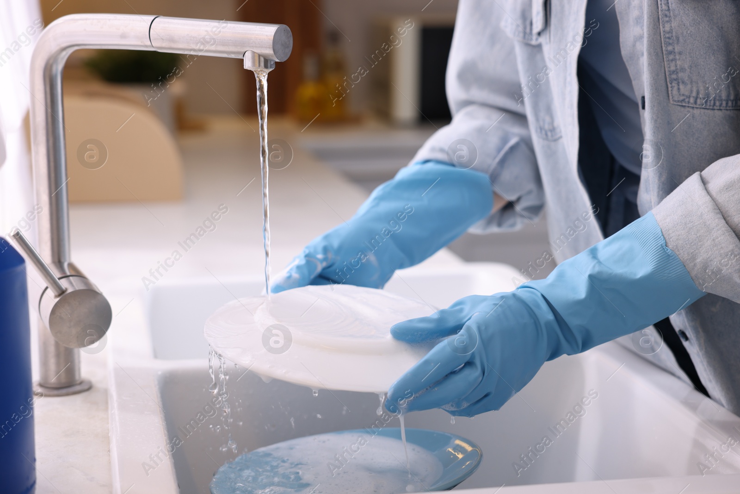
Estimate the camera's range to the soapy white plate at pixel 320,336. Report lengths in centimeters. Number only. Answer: 94.3
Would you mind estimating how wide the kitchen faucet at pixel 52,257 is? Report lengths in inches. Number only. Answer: 8.6
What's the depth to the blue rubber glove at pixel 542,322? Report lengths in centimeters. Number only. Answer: 99.3
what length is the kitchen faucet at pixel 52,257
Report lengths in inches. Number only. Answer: 13.5
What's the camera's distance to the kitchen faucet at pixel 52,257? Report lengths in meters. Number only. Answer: 1.021
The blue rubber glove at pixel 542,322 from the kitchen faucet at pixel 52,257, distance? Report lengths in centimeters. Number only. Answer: 45.5
